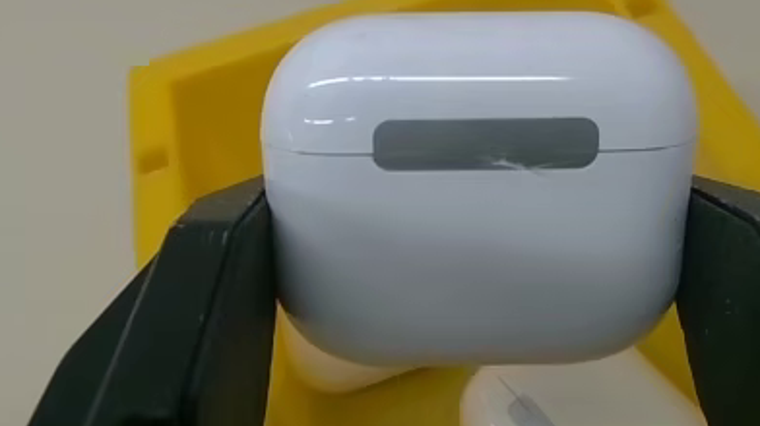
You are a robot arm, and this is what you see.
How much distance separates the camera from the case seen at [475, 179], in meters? 0.082 meters
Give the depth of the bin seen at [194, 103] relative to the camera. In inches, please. 7.2 inches
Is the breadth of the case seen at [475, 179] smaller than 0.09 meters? Yep
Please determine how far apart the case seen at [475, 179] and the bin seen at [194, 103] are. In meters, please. 0.118 meters
